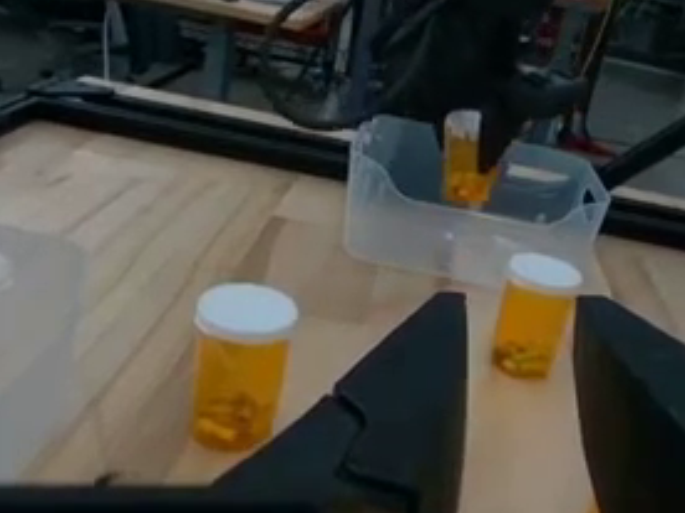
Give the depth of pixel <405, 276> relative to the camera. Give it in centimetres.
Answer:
Around 59.3 centimetres
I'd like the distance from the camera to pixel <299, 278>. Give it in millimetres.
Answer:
Around 566 millimetres
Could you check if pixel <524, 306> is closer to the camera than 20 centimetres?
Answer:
No
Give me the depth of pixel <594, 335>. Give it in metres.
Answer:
Around 0.091 metres
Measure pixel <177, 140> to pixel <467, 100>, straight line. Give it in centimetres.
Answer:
Around 32.7 centimetres
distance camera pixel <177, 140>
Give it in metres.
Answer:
Around 0.761 metres
